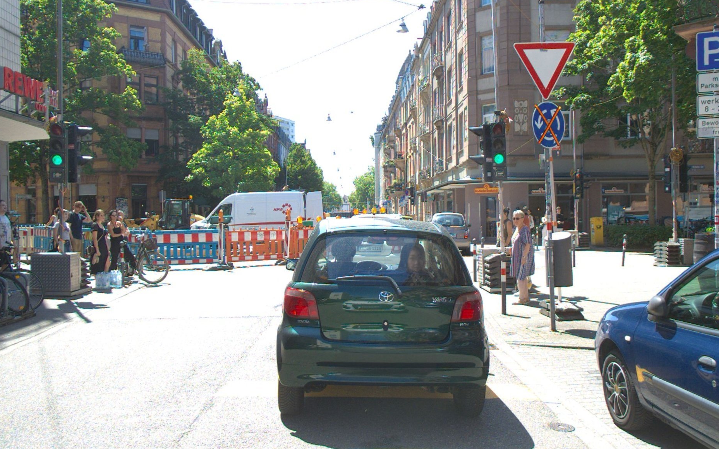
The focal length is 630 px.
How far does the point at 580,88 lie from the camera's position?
27.4 meters

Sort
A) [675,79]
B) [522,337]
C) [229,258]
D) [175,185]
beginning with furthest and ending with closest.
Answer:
1. [175,185]
2. [229,258]
3. [675,79]
4. [522,337]

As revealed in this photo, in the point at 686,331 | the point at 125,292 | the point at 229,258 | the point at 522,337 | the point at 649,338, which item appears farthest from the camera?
the point at 229,258

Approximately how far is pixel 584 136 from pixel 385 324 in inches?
1049

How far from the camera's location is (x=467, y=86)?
3461 cm

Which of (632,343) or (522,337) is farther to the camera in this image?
(522,337)

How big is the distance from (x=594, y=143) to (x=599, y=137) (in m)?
0.41

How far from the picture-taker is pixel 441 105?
44731 mm

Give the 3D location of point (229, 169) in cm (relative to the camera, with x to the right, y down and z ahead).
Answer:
(-862, -345, 4153)

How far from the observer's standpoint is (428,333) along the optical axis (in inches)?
176

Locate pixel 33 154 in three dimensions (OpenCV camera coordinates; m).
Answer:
(-20.05, -4.08, 38.44)

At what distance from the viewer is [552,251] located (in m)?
25.1

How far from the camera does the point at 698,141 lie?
7.40m

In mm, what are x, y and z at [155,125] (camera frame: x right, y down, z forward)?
(-14550, -6751, 44450)

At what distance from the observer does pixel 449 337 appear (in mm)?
4450

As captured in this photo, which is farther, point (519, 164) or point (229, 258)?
point (519, 164)

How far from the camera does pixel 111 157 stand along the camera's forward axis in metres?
37.5

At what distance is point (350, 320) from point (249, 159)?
3970 centimetres

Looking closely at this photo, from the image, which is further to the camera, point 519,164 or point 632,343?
point 519,164

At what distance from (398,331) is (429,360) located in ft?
0.98

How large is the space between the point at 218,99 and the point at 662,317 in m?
43.0

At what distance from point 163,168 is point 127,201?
3360 mm

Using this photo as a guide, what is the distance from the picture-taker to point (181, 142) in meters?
49.8
